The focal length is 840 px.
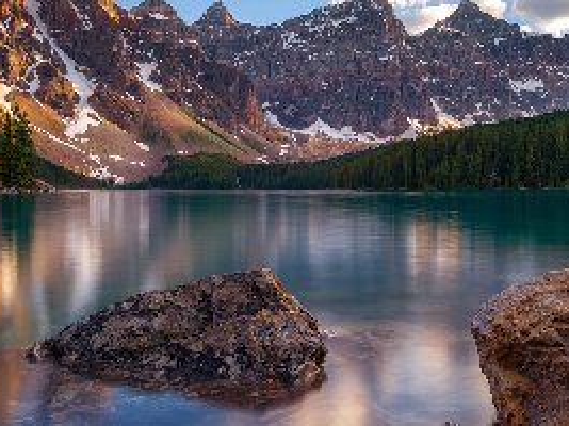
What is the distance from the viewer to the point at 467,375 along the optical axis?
1768 cm

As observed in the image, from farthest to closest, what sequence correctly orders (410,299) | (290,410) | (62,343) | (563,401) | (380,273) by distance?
(380,273), (410,299), (62,343), (290,410), (563,401)

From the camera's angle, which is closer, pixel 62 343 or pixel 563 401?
pixel 563 401

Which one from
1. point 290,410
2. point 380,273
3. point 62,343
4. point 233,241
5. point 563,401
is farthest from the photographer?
point 233,241

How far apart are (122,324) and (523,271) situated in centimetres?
2566

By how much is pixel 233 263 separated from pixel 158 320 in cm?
2492

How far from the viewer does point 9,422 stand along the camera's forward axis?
13841 mm

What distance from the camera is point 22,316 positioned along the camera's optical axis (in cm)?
2465

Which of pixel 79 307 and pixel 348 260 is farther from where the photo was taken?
pixel 348 260

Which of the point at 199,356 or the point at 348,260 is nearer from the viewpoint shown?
the point at 199,356

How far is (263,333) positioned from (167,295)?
272 centimetres

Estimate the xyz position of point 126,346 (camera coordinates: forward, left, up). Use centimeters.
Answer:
(1774, 336, -283)

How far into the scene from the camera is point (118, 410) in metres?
14.7

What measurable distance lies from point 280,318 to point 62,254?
30.6 metres

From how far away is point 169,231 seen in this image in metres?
69.4

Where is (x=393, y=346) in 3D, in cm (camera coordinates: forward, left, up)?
(2113, -273, -335)

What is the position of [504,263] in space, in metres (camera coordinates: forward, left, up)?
(43.04, -11.20, -2.56)

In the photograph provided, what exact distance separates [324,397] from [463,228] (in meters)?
54.8

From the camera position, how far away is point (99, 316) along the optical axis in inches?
748

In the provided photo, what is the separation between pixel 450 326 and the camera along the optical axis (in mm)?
24314

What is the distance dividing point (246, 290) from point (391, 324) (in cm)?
695

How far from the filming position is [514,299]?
11808 mm

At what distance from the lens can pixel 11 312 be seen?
25510 millimetres
